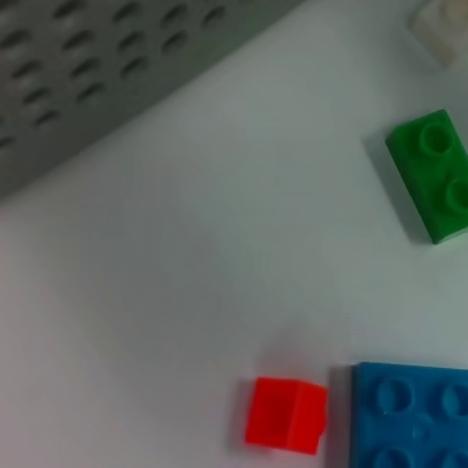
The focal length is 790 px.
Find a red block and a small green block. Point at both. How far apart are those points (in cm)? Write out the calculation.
Red block: pixel (286, 417), depth ≈ 17.6 cm
Small green block: pixel (425, 147), depth ≈ 19.8 cm
Offset across the image ≈ 7.2 cm
Depth offset = 19.8 − 17.6 = 2.2 cm
Total distance = √(offset across the image² + depth offset²) = √(7.2² + 2.2²) = 7.5 cm
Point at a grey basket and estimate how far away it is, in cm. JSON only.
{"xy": [44, 44], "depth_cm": 13.2}
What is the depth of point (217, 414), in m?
0.19
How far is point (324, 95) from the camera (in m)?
0.21
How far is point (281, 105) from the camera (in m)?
0.21
